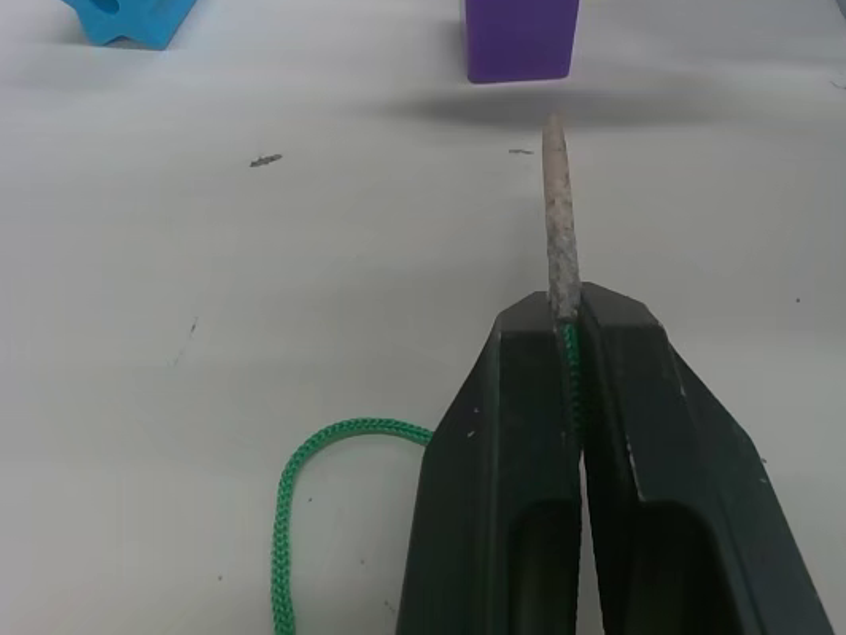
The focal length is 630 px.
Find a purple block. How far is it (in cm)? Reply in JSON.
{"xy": [519, 2], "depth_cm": 15.7}
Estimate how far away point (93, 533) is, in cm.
10.6
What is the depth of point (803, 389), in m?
0.125
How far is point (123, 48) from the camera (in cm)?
18.6
